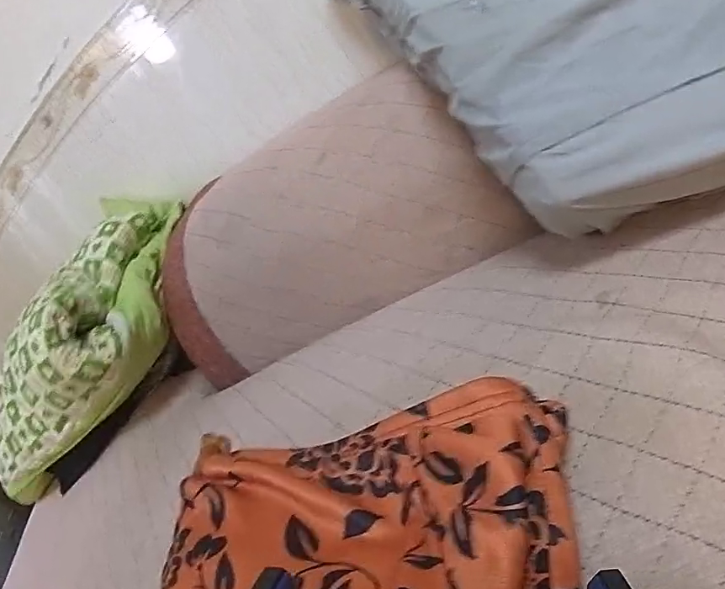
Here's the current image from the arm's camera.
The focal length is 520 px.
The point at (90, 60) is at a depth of 80cm.
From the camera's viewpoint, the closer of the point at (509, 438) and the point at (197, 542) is the point at (509, 438).
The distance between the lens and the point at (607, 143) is 32cm.
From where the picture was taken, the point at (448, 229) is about 53cm away.
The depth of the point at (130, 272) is 72cm.
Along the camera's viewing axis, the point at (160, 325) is 67cm out.
